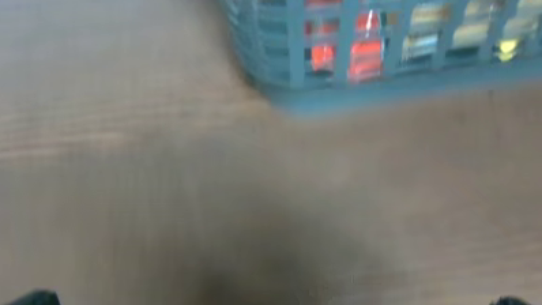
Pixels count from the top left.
Straight-line distance, the surface at (452, 108) to the surface at (56, 146): 13 inches.
Looking at the surface at (194, 21) and the surface at (452, 108), the one further back is the surface at (194, 21).
The camera sees the surface at (169, 238) at a depth of 12 inches.
Relative to the camera, the surface at (56, 146) sits at a depth of 14 inches.
